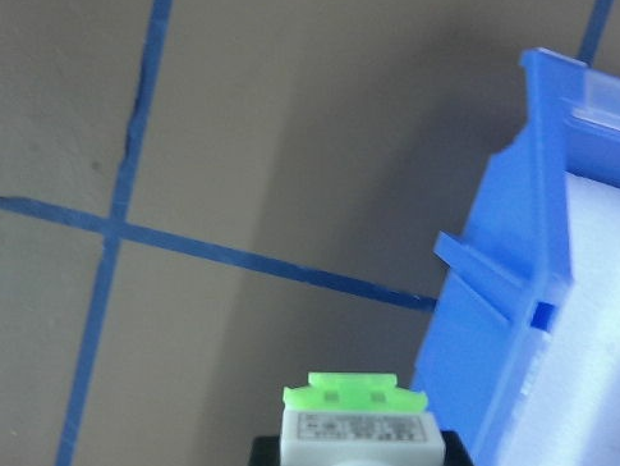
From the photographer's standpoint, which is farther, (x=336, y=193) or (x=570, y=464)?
(x=570, y=464)

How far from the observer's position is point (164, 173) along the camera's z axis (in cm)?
33.8

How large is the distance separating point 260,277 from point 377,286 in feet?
0.23

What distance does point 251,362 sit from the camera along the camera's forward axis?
36.2cm

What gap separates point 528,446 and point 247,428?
182mm

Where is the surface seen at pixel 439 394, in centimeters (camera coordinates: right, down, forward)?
(6.8, 8.6, 31.0)

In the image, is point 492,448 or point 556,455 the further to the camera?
point 556,455

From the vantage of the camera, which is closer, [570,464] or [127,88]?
[127,88]

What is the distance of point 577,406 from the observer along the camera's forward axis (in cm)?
37.5

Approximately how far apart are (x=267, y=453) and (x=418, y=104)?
24.3 cm

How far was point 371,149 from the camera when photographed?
0.34 m

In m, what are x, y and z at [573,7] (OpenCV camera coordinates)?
(0.146, -0.125, 0.331)

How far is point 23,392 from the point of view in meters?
0.36

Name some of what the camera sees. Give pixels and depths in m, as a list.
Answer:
- button (364, 456): 0.137 m

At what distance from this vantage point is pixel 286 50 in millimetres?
328

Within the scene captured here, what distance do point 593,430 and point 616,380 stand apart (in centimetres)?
3.6

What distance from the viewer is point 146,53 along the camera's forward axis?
32.6 cm

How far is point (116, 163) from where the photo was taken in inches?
13.24
